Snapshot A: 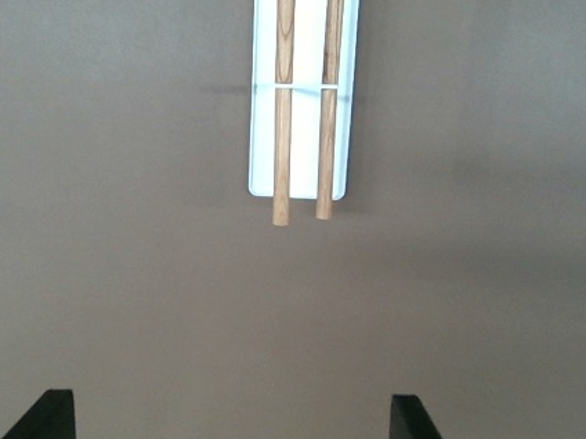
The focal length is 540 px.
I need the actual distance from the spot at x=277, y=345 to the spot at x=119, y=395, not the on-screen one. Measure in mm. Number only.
212
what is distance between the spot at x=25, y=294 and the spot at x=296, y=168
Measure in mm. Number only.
363
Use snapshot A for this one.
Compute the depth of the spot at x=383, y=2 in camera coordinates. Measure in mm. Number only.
551
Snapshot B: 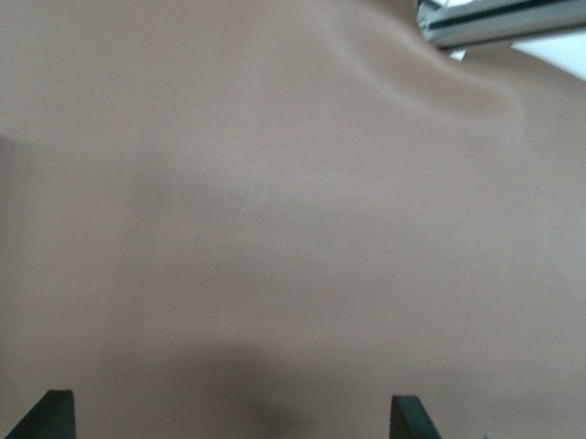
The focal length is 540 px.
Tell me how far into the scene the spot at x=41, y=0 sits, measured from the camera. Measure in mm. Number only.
437
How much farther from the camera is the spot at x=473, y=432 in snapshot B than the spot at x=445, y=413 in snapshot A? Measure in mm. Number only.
103
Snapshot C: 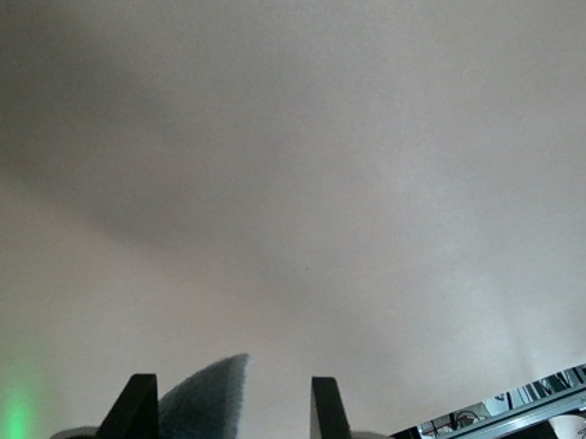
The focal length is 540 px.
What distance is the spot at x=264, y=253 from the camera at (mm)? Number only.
510
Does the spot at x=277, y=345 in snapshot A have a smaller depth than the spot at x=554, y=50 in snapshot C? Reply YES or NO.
NO
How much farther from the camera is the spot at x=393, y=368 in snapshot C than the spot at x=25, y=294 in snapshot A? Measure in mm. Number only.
246
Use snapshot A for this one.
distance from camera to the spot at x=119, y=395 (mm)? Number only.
662
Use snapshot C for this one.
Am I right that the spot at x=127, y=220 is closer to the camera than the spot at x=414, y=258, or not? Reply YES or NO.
YES
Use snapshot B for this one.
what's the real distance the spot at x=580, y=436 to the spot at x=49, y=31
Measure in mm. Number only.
957
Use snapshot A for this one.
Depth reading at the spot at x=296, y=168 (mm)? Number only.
588
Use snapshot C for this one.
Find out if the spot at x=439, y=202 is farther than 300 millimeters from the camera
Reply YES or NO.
YES
